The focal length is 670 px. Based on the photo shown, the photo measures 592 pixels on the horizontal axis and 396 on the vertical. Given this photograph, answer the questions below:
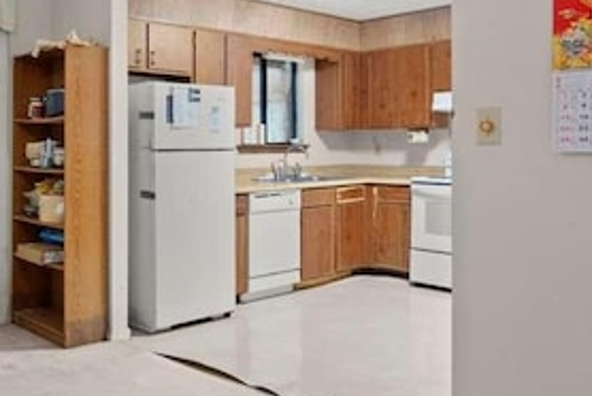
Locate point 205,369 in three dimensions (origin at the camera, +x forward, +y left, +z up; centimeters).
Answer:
(363, 50, -92)

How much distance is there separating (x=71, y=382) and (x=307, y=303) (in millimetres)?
2334

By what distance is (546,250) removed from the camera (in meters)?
2.39

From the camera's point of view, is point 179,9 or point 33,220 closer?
point 33,220

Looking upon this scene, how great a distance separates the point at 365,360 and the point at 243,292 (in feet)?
4.97

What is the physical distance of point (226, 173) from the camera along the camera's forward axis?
465 cm

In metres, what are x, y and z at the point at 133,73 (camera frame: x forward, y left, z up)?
(4.66, 1.17, 0.90)

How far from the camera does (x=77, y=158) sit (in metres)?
3.86

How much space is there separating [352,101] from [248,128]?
4.12 feet

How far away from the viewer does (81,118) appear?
3.86 meters

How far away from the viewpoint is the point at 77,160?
3.86 metres

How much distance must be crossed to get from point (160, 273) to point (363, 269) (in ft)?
8.89

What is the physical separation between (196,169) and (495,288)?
2.39m

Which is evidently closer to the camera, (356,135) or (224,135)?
(224,135)

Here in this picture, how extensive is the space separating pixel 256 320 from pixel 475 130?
8.59ft

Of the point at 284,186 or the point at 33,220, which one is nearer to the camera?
the point at 33,220

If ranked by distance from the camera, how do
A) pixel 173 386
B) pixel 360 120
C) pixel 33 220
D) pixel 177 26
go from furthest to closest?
pixel 360 120, pixel 177 26, pixel 33 220, pixel 173 386

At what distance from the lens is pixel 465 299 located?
2572 millimetres

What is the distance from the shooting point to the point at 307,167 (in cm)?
681

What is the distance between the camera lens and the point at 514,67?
2.43m

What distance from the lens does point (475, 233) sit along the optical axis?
8.30ft

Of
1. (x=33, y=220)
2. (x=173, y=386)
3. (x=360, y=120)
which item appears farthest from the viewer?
(x=360, y=120)

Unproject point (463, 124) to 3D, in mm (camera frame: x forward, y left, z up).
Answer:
(2557, -567, 265)
